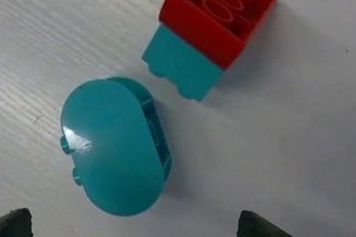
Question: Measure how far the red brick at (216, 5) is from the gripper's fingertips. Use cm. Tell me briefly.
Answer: That's about 8.5 centimeters.

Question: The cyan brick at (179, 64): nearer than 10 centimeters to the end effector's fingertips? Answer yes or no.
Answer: Yes

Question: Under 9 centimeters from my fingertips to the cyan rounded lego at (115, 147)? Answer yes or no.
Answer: Yes

